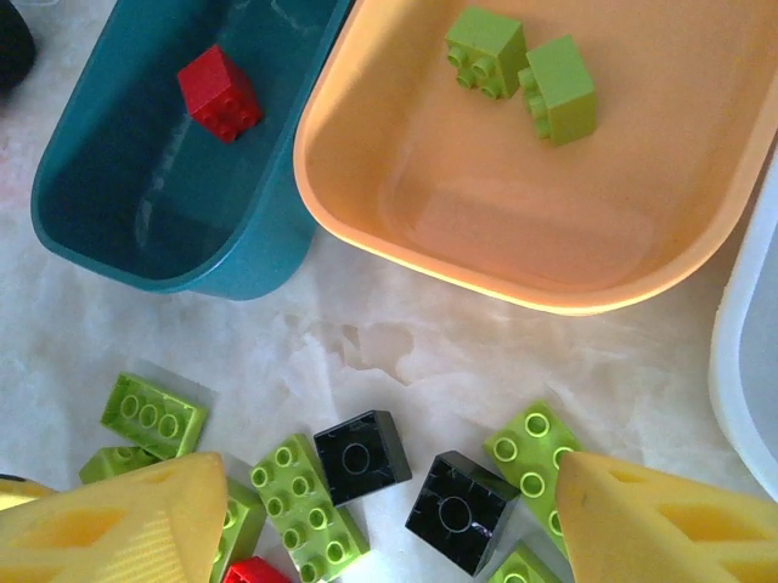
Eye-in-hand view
If you covered the left half of this photo with your hand, would most of the dark teal tray at (122, 207) still be visible?
No.

To get the dark teal tray at (122, 207) more centred, should the arm rotate the camera a bit right?
No.

